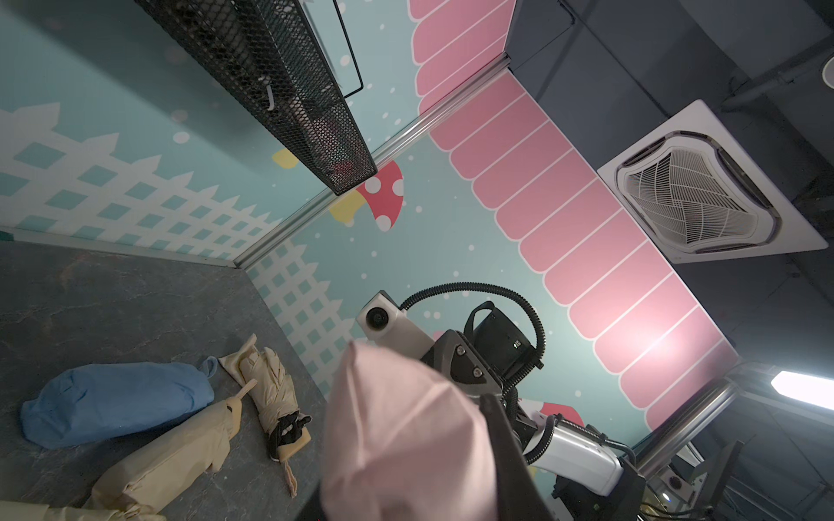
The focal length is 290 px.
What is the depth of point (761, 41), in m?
1.377
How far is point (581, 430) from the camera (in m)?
0.405
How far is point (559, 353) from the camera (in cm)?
76.2
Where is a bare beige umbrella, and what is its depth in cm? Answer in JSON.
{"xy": [152, 476], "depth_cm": 27.1}
